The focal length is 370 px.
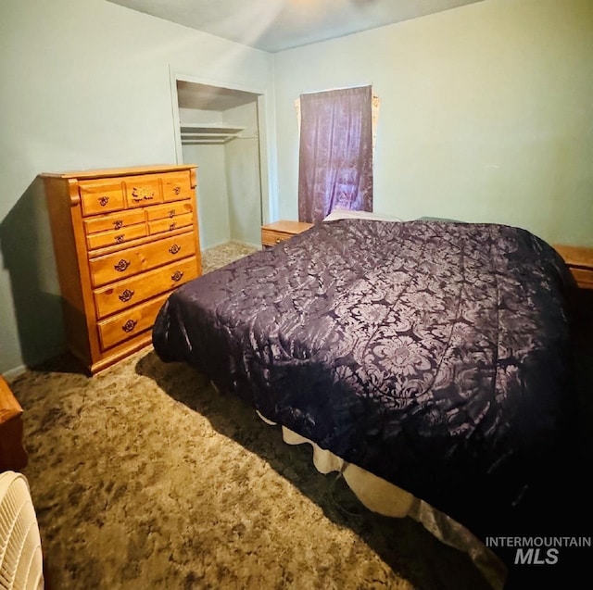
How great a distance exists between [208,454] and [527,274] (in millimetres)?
1894

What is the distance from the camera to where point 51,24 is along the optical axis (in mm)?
2215

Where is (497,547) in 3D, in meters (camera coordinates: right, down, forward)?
(0.58, 0.73, 1.07)

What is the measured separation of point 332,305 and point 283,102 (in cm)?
302

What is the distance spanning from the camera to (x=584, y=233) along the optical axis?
8.61 ft

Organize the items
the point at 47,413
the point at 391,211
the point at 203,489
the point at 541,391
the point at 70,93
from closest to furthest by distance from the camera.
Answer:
1. the point at 541,391
2. the point at 203,489
3. the point at 47,413
4. the point at 70,93
5. the point at 391,211

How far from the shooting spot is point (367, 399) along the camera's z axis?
1.27m

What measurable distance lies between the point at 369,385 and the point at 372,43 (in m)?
3.12

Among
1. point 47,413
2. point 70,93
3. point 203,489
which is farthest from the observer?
point 70,93

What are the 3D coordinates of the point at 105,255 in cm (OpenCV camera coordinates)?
(-116, -24, 225)

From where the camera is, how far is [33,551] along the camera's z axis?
96cm

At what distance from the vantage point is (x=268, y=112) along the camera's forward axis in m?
3.94

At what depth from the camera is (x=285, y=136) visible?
3975 millimetres

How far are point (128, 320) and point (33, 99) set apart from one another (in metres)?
1.42

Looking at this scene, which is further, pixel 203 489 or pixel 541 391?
pixel 203 489

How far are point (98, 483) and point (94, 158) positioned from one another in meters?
2.08

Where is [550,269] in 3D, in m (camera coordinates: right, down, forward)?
(1.49, -0.15, 2.17)

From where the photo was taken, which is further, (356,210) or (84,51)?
(356,210)

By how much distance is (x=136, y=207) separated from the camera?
2.40 metres

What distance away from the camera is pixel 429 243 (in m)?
2.62

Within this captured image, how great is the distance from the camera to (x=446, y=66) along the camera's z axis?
2881 millimetres

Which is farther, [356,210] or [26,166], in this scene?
[356,210]

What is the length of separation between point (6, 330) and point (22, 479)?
160 centimetres
